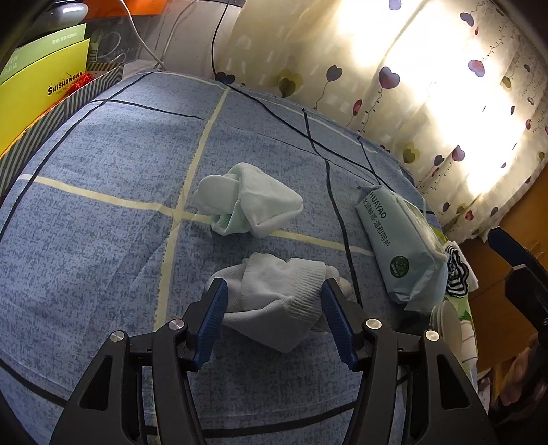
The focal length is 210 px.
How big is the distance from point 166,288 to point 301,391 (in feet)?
0.376

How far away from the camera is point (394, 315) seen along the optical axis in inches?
7.59

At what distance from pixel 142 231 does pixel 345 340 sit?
0.142 meters

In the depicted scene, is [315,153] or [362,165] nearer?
[315,153]

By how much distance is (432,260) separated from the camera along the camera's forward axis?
0.555 ft

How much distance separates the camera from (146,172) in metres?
0.159

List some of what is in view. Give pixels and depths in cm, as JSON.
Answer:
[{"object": "blue checked bedspread", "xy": [102, 239], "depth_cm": 11.1}, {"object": "socks", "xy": [281, 294], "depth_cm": 10.9}, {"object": "bed", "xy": [102, 191], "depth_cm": 12.7}]

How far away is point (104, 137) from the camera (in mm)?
151

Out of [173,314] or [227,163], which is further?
[227,163]

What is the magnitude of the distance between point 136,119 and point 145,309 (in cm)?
21.3

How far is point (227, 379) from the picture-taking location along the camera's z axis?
0.335 feet

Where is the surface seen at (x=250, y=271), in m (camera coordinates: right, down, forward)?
(-0.013, 0.025, 0.123)

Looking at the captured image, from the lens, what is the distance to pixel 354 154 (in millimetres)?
413

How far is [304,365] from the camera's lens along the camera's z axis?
0.126m

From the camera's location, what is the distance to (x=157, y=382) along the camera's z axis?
1.70 inches

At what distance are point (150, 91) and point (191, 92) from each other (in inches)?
2.78

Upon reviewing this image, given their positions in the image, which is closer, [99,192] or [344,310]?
[344,310]

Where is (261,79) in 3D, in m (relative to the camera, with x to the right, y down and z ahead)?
(-0.024, -0.338, 0.384)
